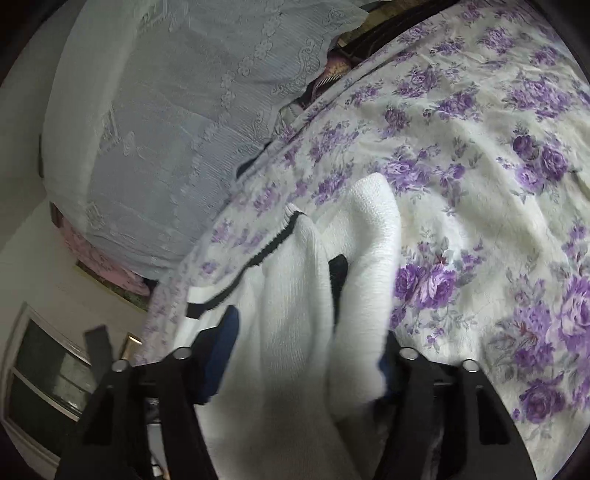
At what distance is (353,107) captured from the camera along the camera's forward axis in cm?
26.3

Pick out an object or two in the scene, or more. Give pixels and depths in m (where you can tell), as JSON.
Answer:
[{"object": "folded-in sleeve", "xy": [372, 229], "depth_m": 0.124}, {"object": "sweater", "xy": [291, 295], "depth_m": 0.148}, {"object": "window", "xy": [37, 369]}, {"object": "purple-flowered bedspread", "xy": [479, 185], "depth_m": 0.090}]

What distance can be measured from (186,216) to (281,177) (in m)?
0.540

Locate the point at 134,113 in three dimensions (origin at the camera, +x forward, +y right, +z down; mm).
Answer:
(475, -508, -429)

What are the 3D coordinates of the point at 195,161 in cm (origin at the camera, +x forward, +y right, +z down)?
(60.6, -30.9, -27.5)

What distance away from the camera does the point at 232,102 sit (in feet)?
1.561

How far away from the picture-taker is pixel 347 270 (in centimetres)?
12.6

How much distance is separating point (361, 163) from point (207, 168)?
1.843 feet

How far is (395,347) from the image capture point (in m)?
0.081

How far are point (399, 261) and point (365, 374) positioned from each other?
2.34 inches

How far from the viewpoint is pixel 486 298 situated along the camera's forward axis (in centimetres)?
6.8

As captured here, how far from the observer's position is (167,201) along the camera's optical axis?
0.707m

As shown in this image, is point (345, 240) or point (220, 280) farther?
point (220, 280)

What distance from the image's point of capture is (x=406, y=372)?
0.068 meters

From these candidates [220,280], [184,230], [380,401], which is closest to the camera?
[380,401]

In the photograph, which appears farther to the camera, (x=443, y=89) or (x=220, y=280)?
(x=220, y=280)

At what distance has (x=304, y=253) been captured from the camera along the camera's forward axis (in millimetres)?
164

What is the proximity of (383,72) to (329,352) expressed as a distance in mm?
351
